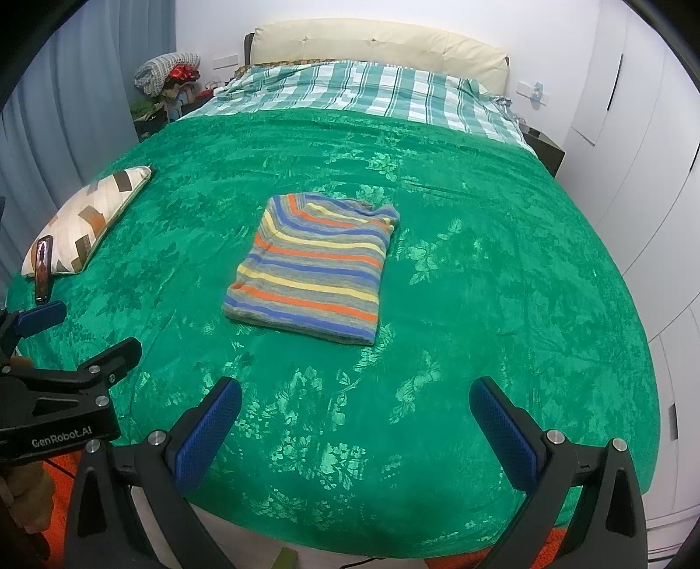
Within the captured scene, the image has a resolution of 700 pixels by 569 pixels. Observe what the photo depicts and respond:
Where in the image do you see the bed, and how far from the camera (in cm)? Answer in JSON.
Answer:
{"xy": [481, 285], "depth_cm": 36.9}

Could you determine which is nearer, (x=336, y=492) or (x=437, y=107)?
(x=336, y=492)

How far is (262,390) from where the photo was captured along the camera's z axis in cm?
26.5

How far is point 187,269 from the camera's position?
0.35m

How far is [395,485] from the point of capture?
0.22 metres

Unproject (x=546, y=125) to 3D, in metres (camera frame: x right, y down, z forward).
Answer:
(1.436, -1.295, 1.293)

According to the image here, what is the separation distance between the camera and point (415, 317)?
1.085 ft

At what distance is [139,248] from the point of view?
383 millimetres

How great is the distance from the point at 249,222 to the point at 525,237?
0.52 metres

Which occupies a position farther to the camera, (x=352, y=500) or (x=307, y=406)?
(x=307, y=406)

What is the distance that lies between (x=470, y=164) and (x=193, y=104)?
2031 mm

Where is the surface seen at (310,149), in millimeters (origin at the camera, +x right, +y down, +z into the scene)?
(-110, -388, 611)

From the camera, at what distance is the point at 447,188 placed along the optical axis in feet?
1.72

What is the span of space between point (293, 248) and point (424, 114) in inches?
41.65

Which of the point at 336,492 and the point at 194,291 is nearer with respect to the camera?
the point at 336,492

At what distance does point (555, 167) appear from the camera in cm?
126.1

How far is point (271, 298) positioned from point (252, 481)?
0.690 ft

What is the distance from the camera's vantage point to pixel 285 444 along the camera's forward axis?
0.23 m
